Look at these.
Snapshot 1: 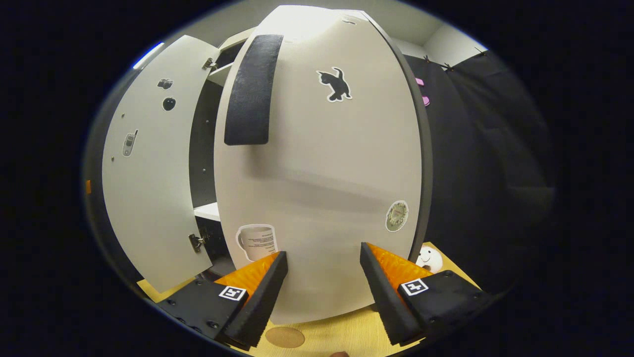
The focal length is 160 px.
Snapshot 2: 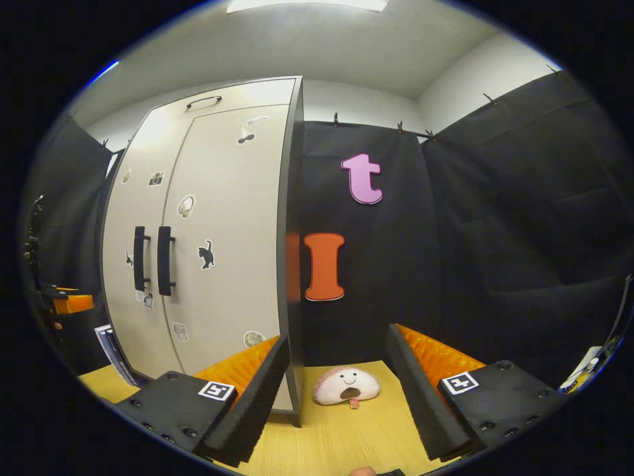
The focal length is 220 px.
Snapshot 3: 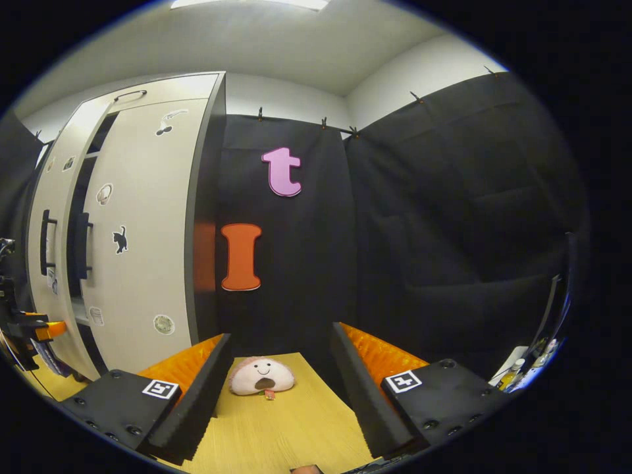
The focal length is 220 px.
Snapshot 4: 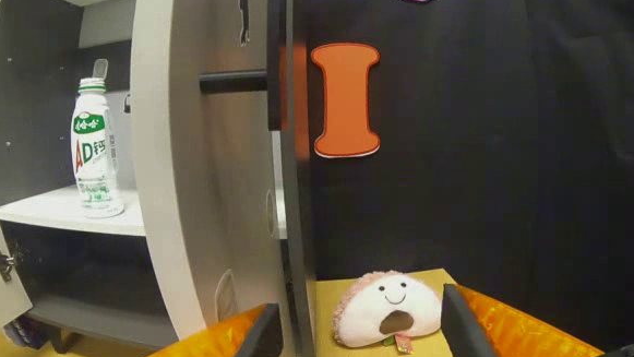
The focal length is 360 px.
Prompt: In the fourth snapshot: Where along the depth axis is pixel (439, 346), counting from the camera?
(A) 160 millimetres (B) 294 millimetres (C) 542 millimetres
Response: (C) 542 millimetres

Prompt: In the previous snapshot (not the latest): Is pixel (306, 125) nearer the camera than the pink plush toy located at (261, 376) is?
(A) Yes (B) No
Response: (B) No

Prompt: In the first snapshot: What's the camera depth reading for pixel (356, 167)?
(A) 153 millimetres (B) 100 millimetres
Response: (A) 153 millimetres

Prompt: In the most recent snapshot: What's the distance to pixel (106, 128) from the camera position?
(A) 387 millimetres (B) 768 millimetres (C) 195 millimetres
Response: (A) 387 millimetres

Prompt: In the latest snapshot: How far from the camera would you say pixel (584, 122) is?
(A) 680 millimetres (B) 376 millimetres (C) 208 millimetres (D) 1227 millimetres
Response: (A) 680 millimetres

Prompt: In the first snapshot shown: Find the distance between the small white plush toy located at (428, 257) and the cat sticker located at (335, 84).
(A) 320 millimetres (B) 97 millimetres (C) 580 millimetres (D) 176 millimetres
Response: (C) 580 millimetres

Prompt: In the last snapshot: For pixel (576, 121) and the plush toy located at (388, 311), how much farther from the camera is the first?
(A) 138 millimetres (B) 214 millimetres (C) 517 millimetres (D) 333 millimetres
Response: (A) 138 millimetres

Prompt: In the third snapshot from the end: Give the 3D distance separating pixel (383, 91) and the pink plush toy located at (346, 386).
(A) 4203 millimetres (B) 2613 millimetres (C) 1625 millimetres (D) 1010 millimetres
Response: (B) 2613 millimetres

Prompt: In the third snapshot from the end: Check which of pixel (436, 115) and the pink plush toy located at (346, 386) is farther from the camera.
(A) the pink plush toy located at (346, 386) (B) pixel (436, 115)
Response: (B) pixel (436, 115)

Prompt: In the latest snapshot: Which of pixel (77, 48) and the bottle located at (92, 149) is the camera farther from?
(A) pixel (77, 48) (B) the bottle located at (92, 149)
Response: (A) pixel (77, 48)

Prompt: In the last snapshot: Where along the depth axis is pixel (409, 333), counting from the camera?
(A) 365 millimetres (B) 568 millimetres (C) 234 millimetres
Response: (B) 568 millimetres

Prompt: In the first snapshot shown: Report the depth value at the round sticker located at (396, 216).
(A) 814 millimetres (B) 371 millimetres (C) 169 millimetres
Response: (C) 169 millimetres

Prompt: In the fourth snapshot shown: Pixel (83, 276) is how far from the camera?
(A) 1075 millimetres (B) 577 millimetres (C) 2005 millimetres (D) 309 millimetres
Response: (B) 577 millimetres

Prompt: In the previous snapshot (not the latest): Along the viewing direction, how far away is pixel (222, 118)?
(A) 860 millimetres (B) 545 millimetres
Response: (B) 545 millimetres

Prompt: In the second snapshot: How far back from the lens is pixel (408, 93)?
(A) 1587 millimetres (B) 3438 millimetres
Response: (A) 1587 millimetres

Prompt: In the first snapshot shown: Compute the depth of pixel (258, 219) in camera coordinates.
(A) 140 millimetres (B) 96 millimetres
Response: (A) 140 millimetres

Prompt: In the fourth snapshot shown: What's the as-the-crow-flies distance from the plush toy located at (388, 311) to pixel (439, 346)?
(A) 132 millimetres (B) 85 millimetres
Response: (A) 132 millimetres

